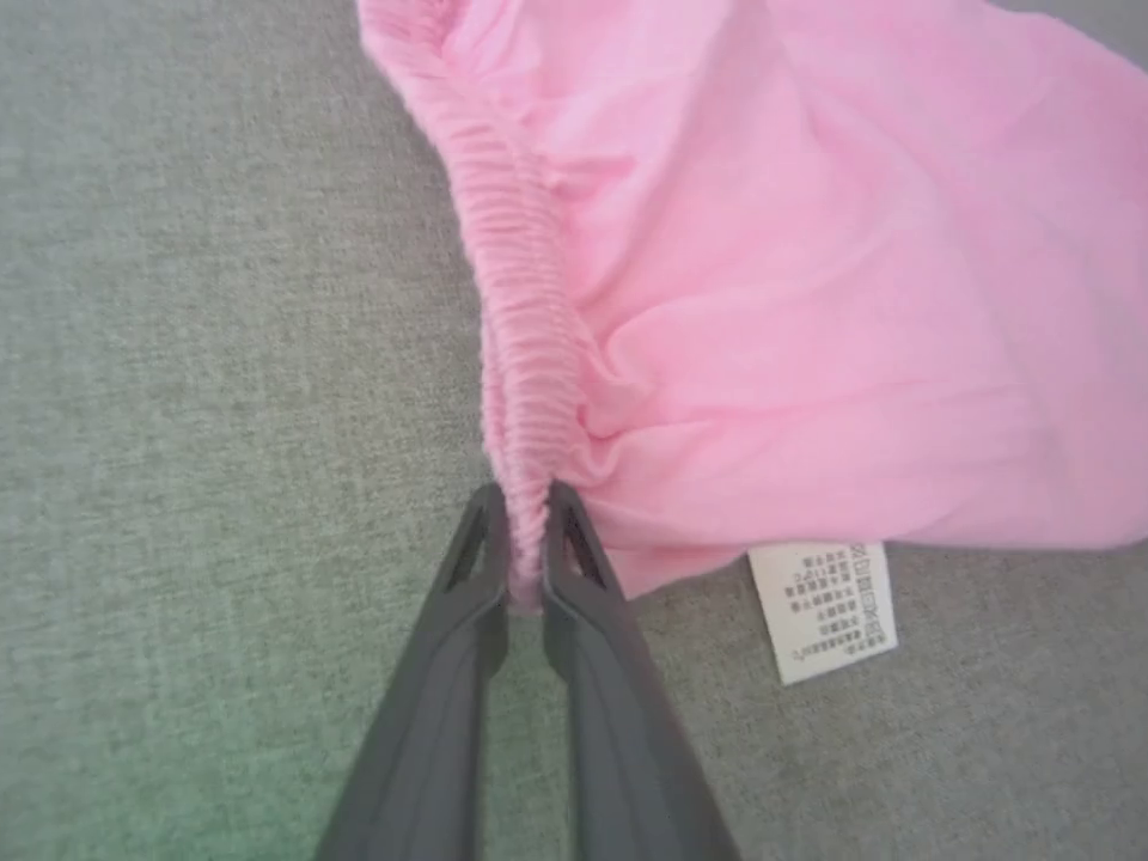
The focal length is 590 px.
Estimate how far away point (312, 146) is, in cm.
12.9
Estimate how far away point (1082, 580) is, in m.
0.131
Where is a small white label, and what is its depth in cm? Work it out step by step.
Pixel: (824, 610)
Edge pixels: (813, 542), (846, 666)
Apparent size = √((846 − 813)² + (666 − 542)²) = 128 px
True size ≈ 2.5 cm
Distance = focal length × true size / apparent size = 590 × 2.5 / 128 = 11.5 cm
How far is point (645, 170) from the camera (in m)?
0.120
